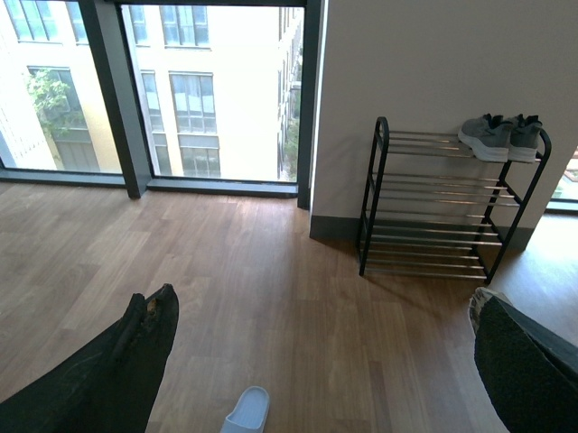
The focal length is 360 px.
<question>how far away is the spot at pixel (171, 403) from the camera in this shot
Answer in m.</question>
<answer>0.832 meters</answer>
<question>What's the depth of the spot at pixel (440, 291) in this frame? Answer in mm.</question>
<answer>1148 millimeters</answer>
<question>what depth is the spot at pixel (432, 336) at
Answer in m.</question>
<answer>0.998 meters</answer>
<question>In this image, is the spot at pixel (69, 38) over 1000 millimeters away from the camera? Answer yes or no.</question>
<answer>yes</answer>
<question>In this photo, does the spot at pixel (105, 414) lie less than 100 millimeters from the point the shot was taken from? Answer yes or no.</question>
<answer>yes</answer>
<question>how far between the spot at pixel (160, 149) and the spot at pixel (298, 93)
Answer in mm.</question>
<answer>772 millimeters</answer>
